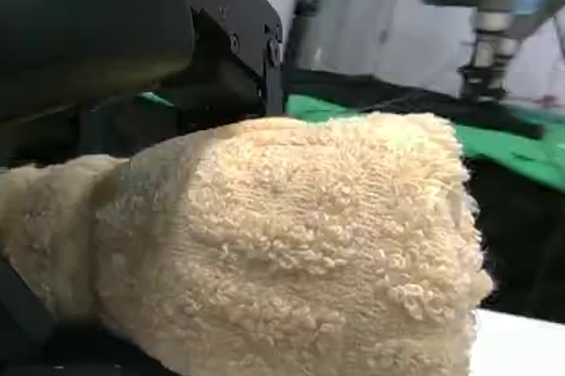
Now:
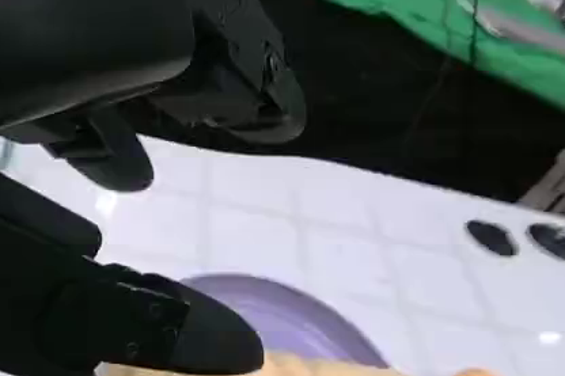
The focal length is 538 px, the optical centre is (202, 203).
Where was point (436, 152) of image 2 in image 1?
out of view
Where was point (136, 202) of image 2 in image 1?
hidden
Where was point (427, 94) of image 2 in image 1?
[550, 239]
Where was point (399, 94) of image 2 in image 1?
[516, 241]
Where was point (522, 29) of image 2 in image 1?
out of view
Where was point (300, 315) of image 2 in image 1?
out of view
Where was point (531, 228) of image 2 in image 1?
out of view
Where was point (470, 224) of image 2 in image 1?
out of view
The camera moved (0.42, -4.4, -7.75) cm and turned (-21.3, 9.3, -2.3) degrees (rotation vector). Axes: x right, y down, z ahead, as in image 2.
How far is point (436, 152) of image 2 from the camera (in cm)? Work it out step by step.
In image 1: out of view, so can't triangulate
Estimated depth ≈ 93.9 cm
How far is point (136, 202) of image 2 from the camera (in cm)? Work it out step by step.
In image 1: hidden, so can't triangulate
Estimated depth ≈ 48.7 cm
